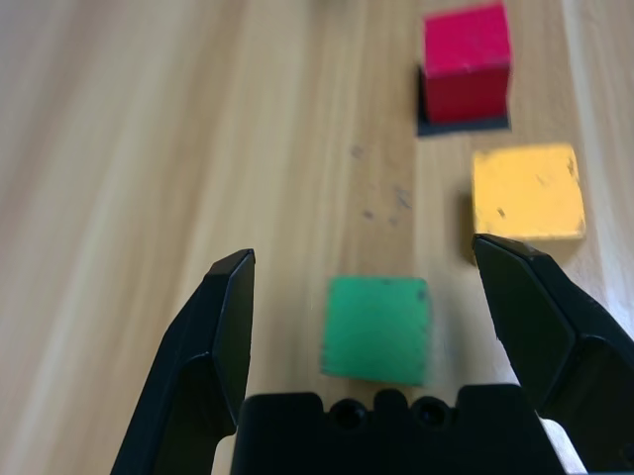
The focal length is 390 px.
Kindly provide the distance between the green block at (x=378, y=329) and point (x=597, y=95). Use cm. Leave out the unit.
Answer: 17.0
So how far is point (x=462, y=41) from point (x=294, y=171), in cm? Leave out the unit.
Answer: 11.4
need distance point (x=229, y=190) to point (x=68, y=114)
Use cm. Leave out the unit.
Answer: 18.7
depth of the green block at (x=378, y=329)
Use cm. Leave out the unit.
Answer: 15.0
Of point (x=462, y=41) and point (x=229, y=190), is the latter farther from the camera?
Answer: yes
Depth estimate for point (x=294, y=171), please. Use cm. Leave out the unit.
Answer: 24.2
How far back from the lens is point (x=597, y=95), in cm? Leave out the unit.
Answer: 20.0
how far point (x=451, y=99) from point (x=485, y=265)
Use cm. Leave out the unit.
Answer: 12.4
